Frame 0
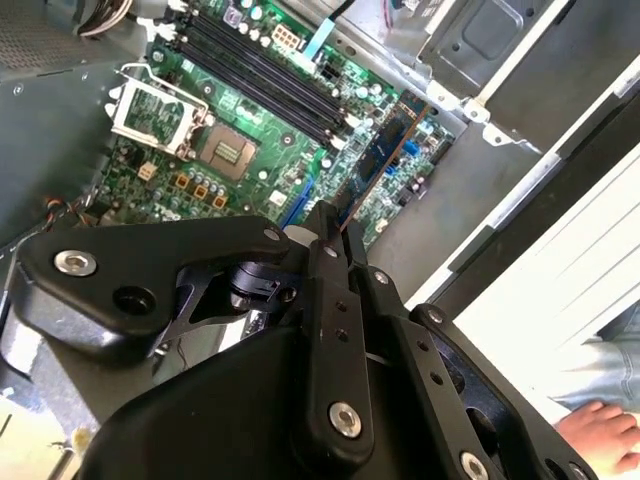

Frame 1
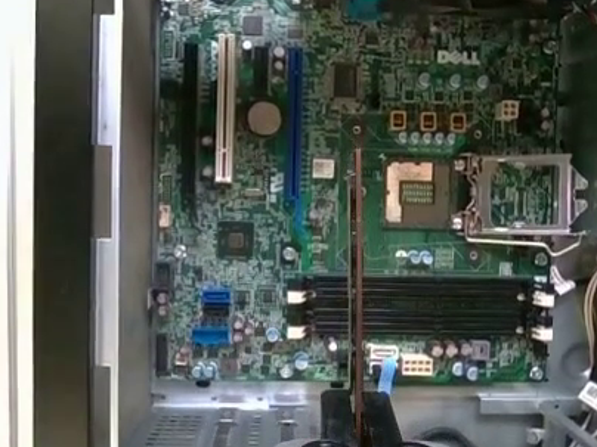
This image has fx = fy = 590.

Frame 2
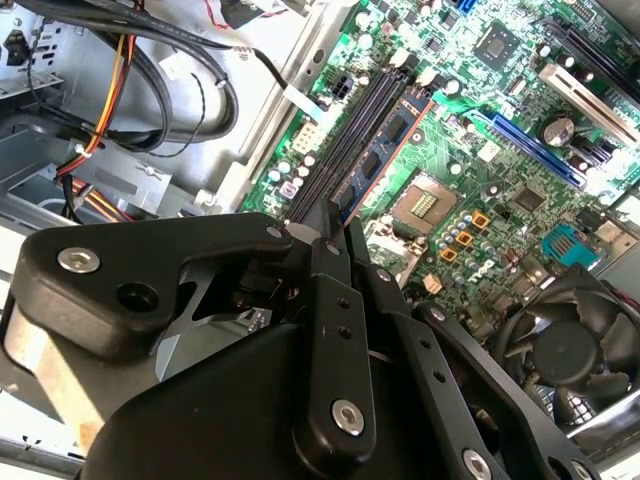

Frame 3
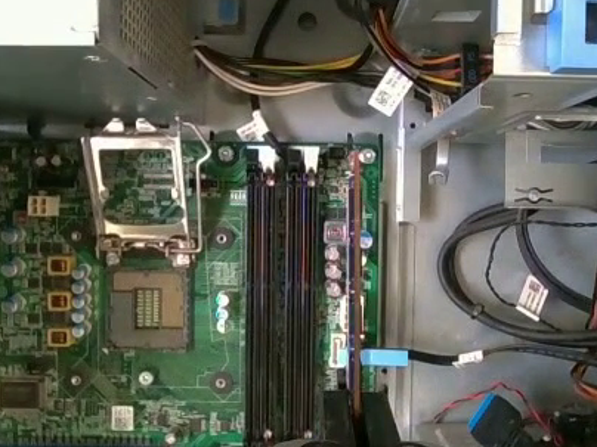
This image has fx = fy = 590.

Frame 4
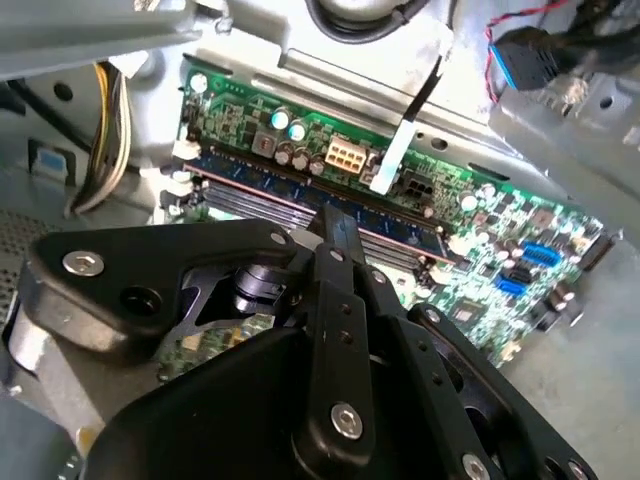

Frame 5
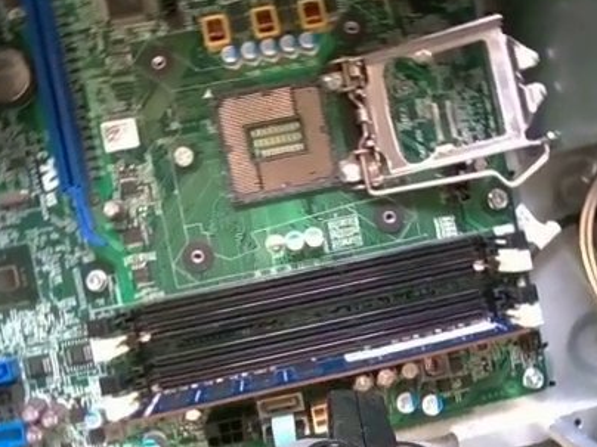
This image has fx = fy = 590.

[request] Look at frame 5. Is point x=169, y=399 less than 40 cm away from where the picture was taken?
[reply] yes
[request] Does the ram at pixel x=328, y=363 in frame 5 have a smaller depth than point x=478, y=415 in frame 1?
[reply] yes
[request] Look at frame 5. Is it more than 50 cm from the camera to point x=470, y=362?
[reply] no
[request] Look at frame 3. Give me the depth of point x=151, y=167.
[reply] 30.0 cm
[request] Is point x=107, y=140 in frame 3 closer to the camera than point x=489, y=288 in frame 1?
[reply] yes
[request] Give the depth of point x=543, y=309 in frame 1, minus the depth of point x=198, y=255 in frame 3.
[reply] 5.2 cm
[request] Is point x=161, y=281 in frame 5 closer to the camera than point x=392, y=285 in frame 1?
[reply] yes
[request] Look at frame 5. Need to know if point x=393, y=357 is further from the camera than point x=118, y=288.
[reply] no
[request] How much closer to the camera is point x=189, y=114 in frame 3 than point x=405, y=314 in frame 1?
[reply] 7.8 cm
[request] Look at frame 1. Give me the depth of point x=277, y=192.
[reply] 35.7 cm
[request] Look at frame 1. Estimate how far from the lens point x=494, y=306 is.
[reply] 35.8 cm
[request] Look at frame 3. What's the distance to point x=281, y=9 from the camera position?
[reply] 30.6 cm
